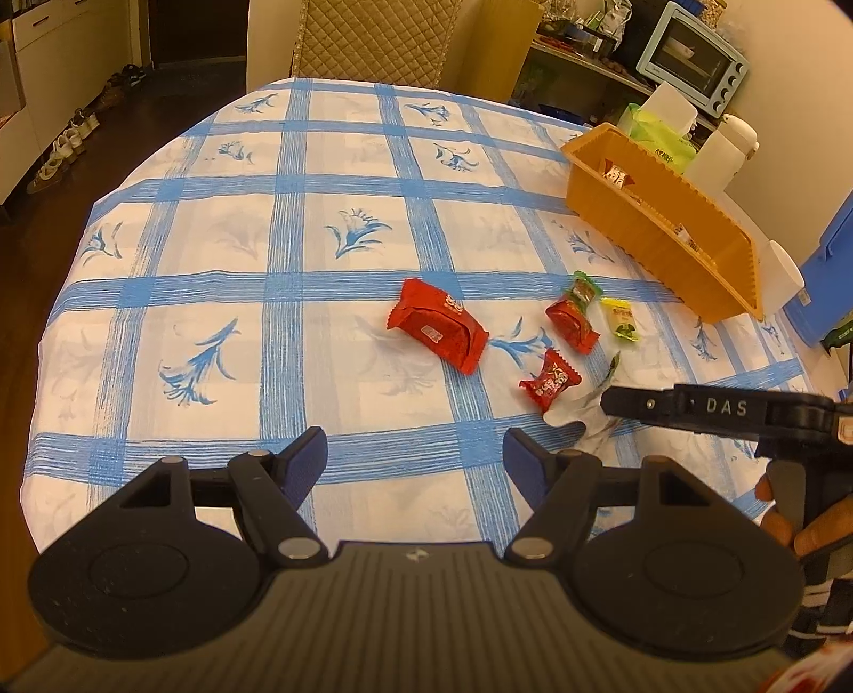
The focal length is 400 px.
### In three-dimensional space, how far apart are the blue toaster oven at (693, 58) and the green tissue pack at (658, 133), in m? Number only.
0.851

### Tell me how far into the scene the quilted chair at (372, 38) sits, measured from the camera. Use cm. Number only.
85.3

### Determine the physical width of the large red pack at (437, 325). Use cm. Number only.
3.5

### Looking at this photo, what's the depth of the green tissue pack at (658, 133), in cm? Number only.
49.6

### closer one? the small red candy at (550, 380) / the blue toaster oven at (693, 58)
small red candy

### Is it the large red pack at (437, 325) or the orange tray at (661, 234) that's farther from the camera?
orange tray

